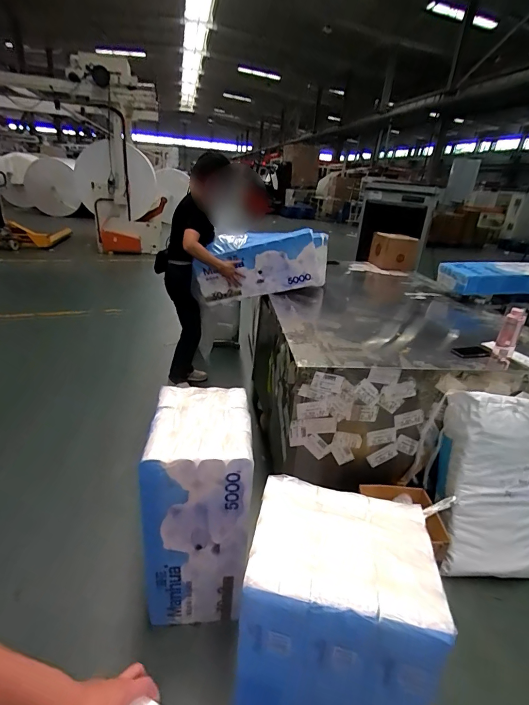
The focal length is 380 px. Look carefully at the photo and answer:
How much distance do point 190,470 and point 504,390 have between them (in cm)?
144.9

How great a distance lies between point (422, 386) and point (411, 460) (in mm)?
384

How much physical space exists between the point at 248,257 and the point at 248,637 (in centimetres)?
196.8

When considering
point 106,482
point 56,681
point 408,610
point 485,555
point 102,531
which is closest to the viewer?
point 56,681

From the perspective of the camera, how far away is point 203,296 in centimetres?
253.7

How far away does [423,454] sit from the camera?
174.3 centimetres

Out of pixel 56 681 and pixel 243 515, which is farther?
pixel 243 515

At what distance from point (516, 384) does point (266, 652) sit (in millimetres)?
1531

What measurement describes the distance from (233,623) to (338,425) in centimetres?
83.4

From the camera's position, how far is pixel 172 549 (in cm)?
116.6

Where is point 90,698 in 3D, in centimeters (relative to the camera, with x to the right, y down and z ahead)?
(-20.8, 41.4, 44.9)

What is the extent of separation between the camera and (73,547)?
2122mm

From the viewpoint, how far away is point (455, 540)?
160.3cm

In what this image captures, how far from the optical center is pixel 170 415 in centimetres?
123.2

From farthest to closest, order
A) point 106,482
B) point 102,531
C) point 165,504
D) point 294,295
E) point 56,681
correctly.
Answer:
point 294,295 > point 106,482 > point 102,531 > point 165,504 > point 56,681

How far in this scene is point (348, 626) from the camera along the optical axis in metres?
0.713

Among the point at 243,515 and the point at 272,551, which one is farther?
the point at 243,515

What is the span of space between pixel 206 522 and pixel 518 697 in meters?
1.290

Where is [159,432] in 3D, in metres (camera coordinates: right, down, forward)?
(-0.320, 0.246, 1.151)

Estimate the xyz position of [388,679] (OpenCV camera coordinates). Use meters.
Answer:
(0.245, 0.649, 0.747)

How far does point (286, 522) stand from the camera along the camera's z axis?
33.72 inches

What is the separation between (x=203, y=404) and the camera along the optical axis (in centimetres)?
128.8

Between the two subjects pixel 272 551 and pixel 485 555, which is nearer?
pixel 272 551
